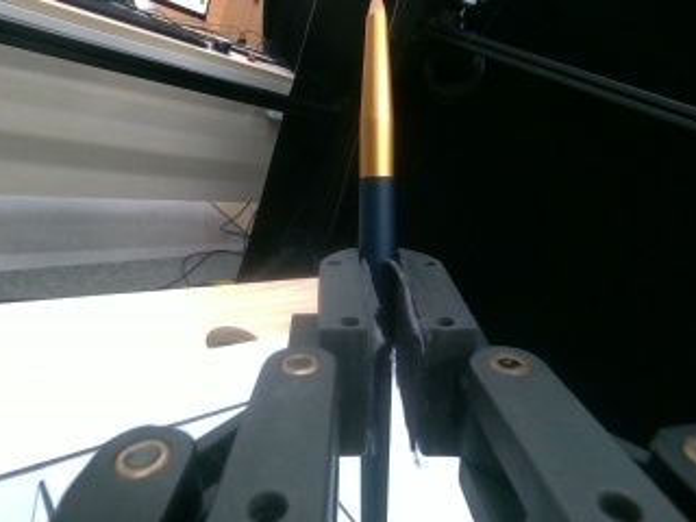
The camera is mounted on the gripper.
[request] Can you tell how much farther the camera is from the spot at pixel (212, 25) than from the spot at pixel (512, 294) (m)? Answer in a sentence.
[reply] How much farther the spot at pixel (212, 25) is than the spot at pixel (512, 294) from the camera: 0.69 metres.
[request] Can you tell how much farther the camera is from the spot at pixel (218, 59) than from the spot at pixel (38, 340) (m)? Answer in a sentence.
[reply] How much farther the spot at pixel (218, 59) is than the spot at pixel (38, 340) from the camera: 1.10 metres.
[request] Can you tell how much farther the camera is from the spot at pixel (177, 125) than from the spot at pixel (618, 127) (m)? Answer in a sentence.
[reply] How much farther the spot at pixel (177, 125) is than the spot at pixel (618, 127) from the camera: 0.49 metres.
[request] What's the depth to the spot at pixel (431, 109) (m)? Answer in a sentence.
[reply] In this image, the depth of the spot at pixel (431, 109) is roughly 1.29 metres.
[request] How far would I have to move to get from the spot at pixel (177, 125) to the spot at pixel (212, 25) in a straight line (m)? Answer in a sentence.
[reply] The distance of the spot at pixel (177, 125) from the spot at pixel (212, 25) is about 0.62 metres.
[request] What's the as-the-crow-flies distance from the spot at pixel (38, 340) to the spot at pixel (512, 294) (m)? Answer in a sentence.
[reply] Measured in 3D, the distance from the spot at pixel (38, 340) to the spot at pixel (512, 294) is 1.04 metres.
